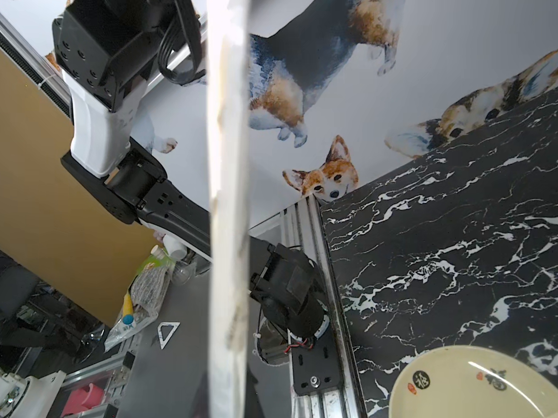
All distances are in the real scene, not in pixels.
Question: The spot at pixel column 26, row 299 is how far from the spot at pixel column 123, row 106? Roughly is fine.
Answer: 2.59 metres

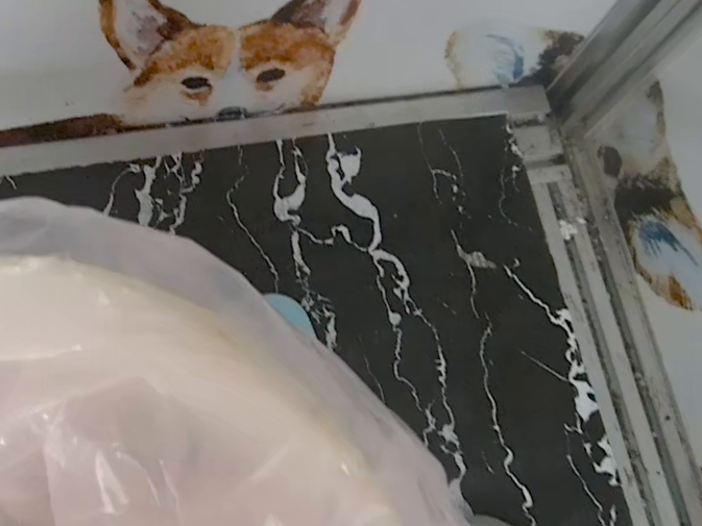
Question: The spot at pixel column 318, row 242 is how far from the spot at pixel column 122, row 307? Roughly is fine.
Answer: 0.28 metres

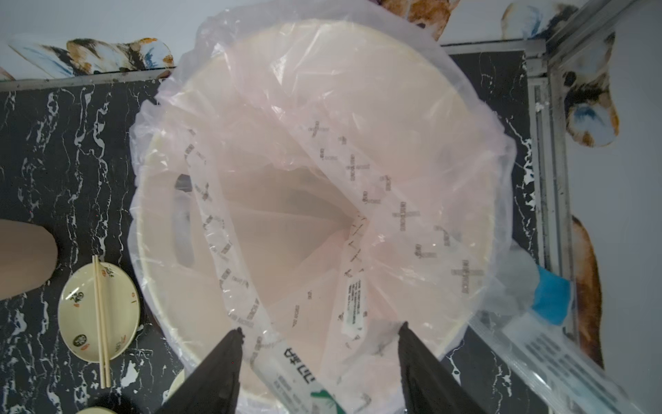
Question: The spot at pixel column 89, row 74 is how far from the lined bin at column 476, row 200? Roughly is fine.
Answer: 0.67 metres

